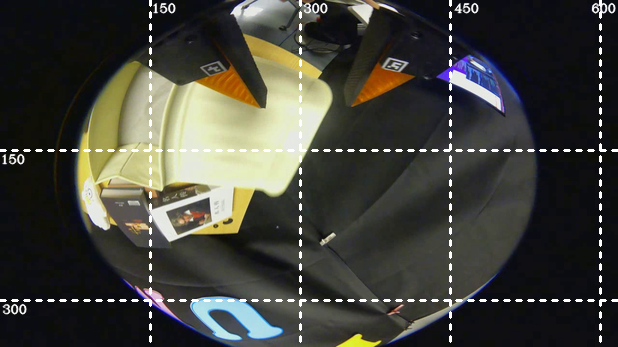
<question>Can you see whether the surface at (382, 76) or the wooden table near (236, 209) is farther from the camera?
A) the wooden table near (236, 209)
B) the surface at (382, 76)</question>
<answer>A) the wooden table near (236, 209)</answer>
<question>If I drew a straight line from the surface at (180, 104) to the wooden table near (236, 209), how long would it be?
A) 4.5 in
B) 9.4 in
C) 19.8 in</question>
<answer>C) 19.8 in</answer>
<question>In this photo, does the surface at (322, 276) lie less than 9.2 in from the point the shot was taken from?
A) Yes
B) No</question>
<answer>B) No</answer>
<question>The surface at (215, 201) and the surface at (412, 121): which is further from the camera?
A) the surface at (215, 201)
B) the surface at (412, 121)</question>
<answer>B) the surface at (412, 121)</answer>
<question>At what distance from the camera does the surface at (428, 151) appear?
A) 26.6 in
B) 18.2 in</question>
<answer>B) 18.2 in</answer>
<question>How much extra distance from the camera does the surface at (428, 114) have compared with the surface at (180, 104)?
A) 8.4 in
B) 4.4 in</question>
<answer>A) 8.4 in</answer>
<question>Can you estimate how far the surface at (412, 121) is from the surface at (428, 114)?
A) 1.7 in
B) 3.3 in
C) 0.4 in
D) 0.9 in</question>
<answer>B) 3.3 in</answer>
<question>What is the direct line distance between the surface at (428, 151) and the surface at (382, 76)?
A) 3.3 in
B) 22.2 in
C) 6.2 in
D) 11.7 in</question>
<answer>B) 22.2 in</answer>
